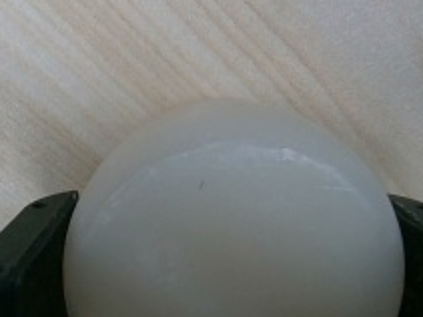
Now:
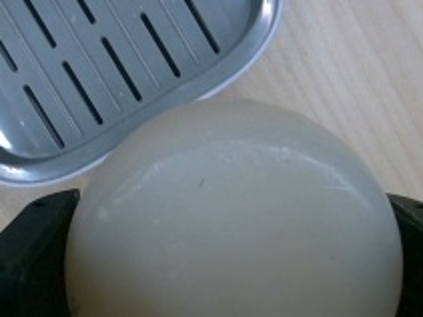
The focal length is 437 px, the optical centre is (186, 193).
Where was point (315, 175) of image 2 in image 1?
moved
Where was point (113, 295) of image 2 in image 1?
moved
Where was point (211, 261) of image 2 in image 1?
moved
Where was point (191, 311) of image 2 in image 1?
moved
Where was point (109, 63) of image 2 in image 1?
out of view
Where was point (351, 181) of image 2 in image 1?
moved
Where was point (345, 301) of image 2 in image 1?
moved
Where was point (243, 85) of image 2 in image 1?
out of view
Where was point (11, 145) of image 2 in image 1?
out of view
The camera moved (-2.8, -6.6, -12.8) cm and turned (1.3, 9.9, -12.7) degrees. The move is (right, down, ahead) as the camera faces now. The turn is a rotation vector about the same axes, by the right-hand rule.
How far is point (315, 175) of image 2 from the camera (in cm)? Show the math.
Same point in image 1: it moved, so can't triangulate
Depth ≈ 7.4 cm
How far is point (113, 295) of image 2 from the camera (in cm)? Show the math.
Same point in image 1: it moved, so can't triangulate
Depth ≈ 8.1 cm
